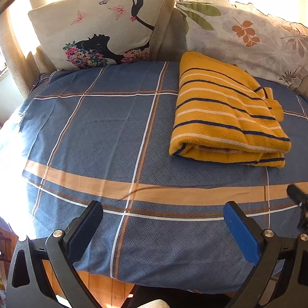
(1) Tell me the depth offset from point column 90, row 262 to point column 80, row 69. Answer in cm. Round it.
Solution: Roughly 23 cm
(2) Tell me the depth offset from point column 61, row 172 to point column 140, row 49. Answer in cm. Round it.
Solution: Roughly 12 cm
(3) Tell me the depth offset from point column 178, row 266 to the blue checked bedspread at column 88, row 132. Answer in cm. Round it.
Solution: Roughly 12 cm
(4) Tell me the depth offset from point column 214, row 279 to point column 272, row 128. Answer in cm. Round it.
Solution: Roughly 5 cm
(5) Judging from the image, how far is the blue checked bedspread at column 88, row 132 from point column 80, row 69? Answer in cm. Round it.
Solution: Roughly 29 cm
